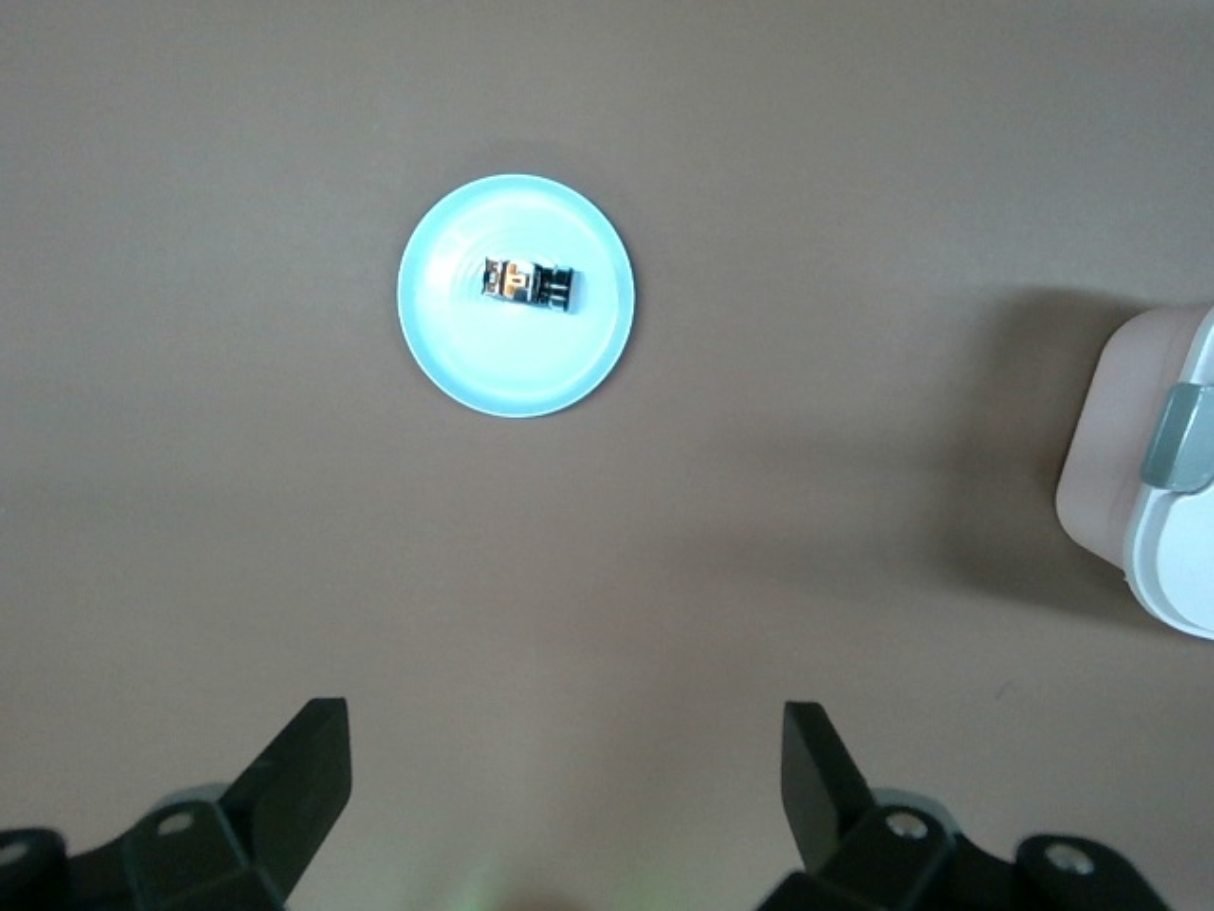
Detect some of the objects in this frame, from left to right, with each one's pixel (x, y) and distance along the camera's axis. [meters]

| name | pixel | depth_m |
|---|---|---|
| light blue plate | [499, 359] | 0.594 |
| white plastic container | [1135, 488] | 0.479 |

